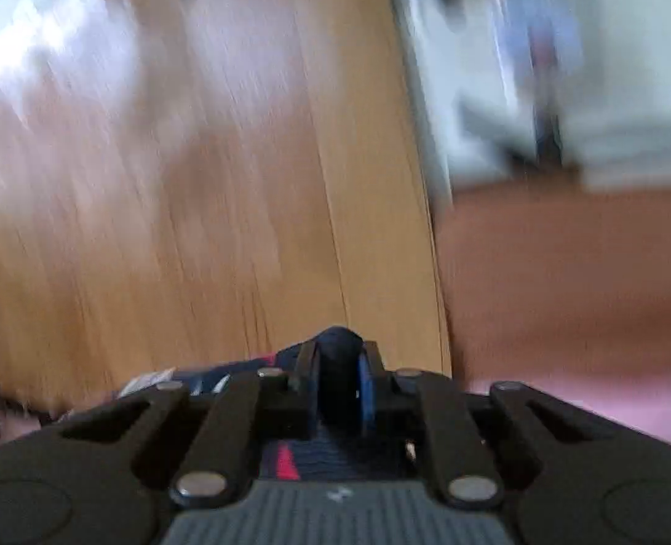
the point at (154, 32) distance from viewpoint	38.8 cm
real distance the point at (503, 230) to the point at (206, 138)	26.5 cm
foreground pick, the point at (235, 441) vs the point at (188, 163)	the point at (235, 441)
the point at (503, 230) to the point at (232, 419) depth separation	24.5 cm
